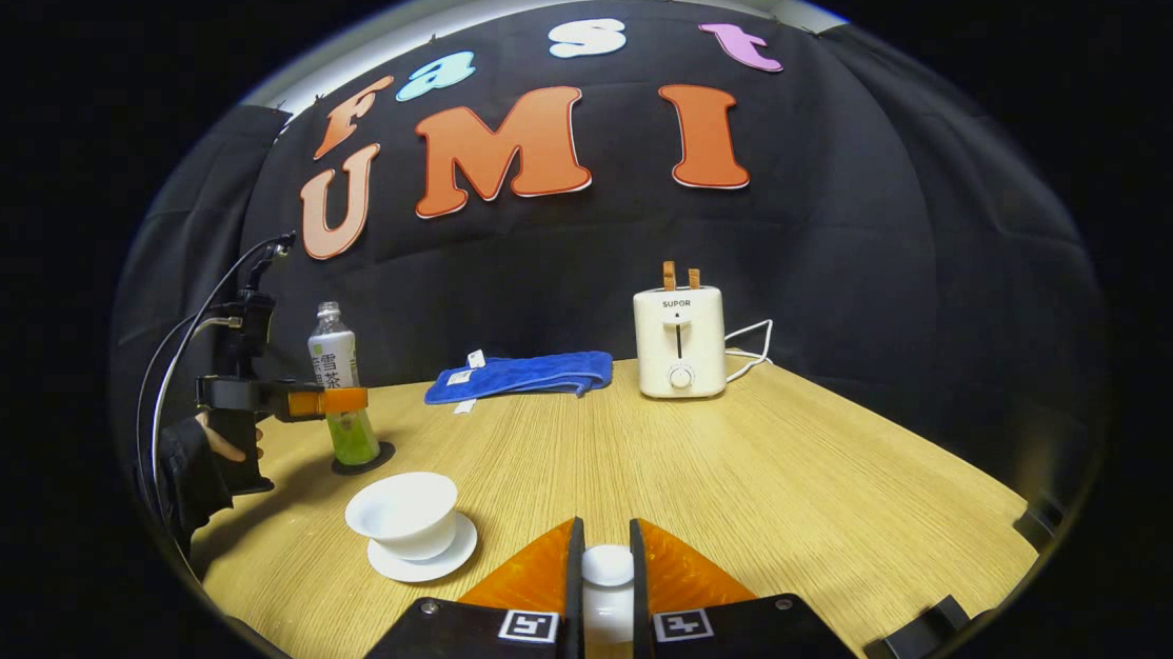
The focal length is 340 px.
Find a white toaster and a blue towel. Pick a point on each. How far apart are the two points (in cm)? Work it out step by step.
White toaster: at (680, 320), depth ≈ 42.3 cm
Blue towel: at (569, 373), depth ≈ 59.5 cm
Offset in the image plane ≈ 17.5 cm
Depth offset = 59.5 - 42.3 = 17.2 cm
Straight-line distance = sqrt(offset in the image plane^2 + depth offset^2) = sqrt(17.5^2 + 17.2^2) = 24.5 cm
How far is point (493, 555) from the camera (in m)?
0.20
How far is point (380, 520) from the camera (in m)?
0.17
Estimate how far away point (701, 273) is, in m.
0.64
